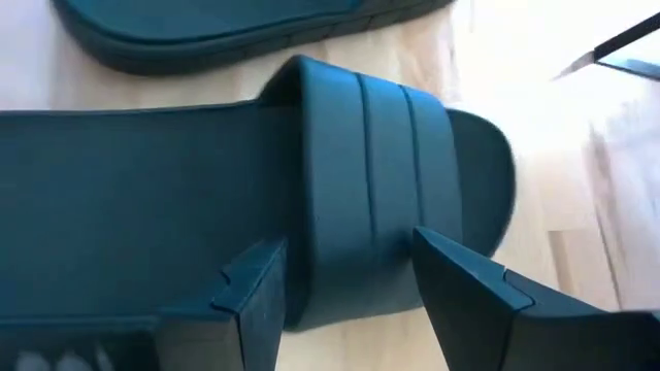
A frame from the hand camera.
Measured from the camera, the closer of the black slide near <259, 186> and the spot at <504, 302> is the spot at <504, 302>.
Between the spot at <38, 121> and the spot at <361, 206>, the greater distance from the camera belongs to the spot at <38, 121>.
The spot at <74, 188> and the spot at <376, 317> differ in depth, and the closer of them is the spot at <74, 188>.
